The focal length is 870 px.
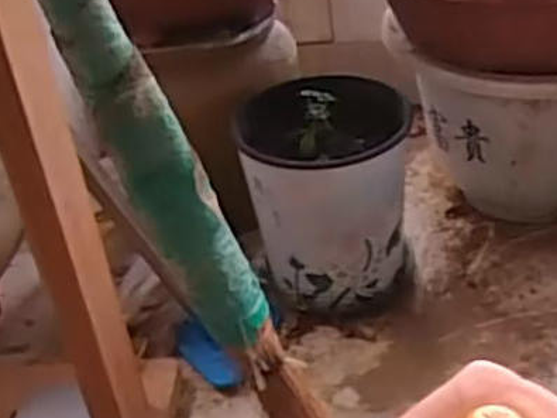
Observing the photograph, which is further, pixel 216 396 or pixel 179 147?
pixel 216 396

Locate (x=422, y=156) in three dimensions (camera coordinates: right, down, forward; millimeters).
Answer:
(173, -63, 1032)

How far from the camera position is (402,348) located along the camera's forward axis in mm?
777

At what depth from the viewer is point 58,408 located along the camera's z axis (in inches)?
28.94

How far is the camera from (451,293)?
83.1 centimetres

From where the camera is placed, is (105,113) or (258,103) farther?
(258,103)

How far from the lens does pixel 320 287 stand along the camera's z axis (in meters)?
0.792

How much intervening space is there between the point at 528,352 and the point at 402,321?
0.385 ft

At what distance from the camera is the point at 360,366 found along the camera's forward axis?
76.4 centimetres

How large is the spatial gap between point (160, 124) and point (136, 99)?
1.9cm

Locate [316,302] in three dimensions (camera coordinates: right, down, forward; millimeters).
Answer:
(36, 86, 804)

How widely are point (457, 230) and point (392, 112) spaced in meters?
0.181

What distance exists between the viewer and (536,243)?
0.876 meters

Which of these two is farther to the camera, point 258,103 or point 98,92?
point 258,103

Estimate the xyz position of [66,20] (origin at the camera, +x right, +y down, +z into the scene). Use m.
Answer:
(-0.104, -0.093, 0.432)

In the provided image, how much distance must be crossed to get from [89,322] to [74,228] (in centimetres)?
8.1

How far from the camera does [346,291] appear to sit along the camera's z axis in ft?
2.620

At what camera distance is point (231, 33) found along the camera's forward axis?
2.592 ft

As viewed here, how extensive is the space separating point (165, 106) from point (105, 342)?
235mm

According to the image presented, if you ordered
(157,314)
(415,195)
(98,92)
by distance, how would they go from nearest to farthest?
(98,92) → (157,314) → (415,195)

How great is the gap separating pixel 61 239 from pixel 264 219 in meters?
0.258

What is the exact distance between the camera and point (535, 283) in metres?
0.820

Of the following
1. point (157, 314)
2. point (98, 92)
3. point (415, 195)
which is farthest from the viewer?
point (415, 195)
